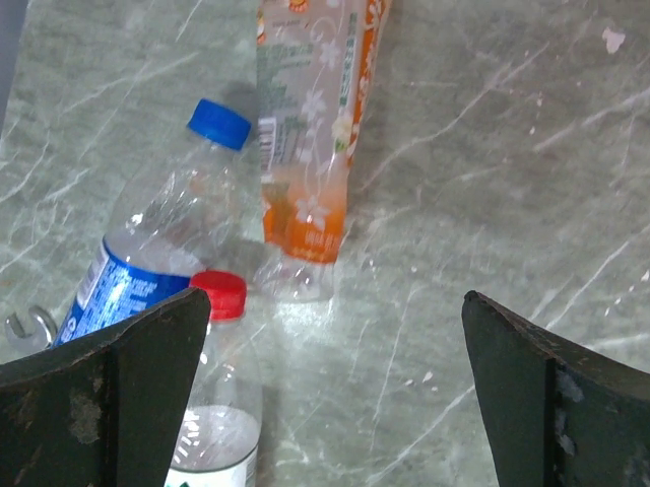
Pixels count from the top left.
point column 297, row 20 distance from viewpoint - 20.5 cm
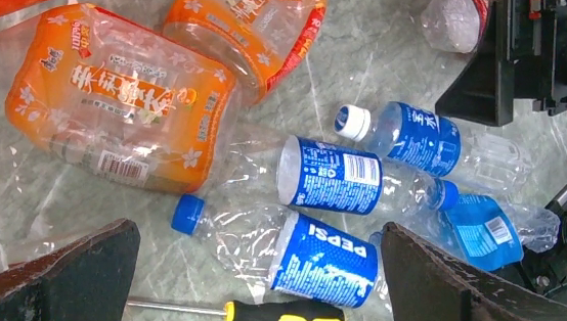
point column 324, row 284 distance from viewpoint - 34.9 cm
